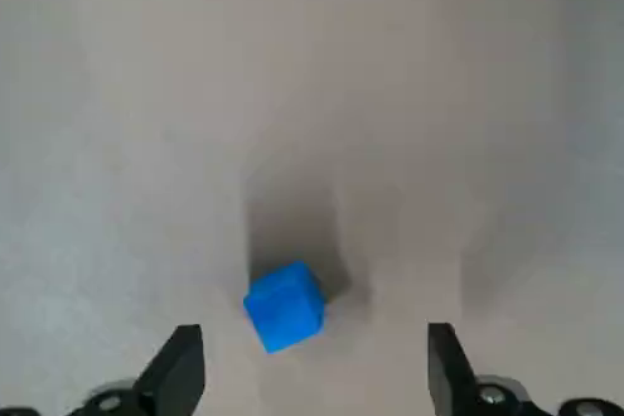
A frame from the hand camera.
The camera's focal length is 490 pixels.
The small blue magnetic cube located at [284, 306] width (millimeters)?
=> roughly 25 millimeters
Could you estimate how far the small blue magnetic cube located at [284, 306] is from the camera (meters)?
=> The camera is 0.156 meters from the small blue magnetic cube located at [284, 306].
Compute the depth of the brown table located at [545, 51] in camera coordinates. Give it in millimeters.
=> Its depth is about 161 millimeters.
